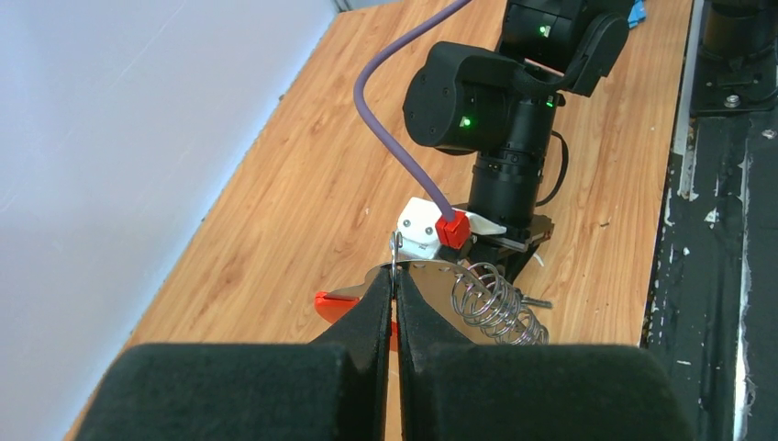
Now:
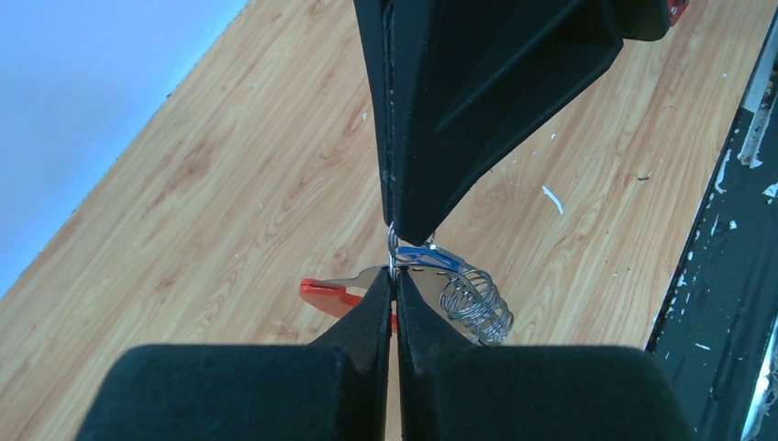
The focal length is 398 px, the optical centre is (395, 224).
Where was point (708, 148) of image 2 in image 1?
[652, 190]
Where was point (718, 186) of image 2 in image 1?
[667, 220]
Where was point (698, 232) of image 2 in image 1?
[659, 263]
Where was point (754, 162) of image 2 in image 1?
[692, 195]
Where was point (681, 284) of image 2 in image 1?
[654, 310]
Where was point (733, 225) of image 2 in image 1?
[686, 251]
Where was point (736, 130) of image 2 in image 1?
[671, 172]
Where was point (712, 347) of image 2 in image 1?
[692, 362]
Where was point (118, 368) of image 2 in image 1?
on the gripper
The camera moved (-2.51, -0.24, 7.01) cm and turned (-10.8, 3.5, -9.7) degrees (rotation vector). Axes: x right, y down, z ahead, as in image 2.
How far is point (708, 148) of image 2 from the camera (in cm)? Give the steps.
Match in image 1: (652, 190)
Lens distortion: small
Without the rotation = (652, 190) rotated by (10.8, -3.5, 9.7) degrees = (633, 157)
Parallax in x = 633 - 708 = -75 px
Pixels from centre = 633 - 395 = 238 px
Depth = (focal length * move right - pixels from centre * move ahead) / parallax = (398 * (-2.51) - 238 * 7.01) / (-75) = (-998.98 - 1668.38) / (-75) = -2667.36 / (-75) = 35.6 cm
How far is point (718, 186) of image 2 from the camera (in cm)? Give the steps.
Match in image 1: (667, 220)
Lens distortion: small
Without the rotation = (667, 220) rotated by (10.8, -3.5, 9.7) degrees = (638, 189)
Parallax in x = 638 - 718 = -80 px
Pixels from centre = 638 - 395 = 243 px
Depth = (focal length * move right - pixels from centre * move ahead) / parallax = (398 * (-2.51) - 243 * 7.01) / (-80) = (-998.98 - 1703.43) / (-80) = -2702.41 / (-80) = 33.8 cm
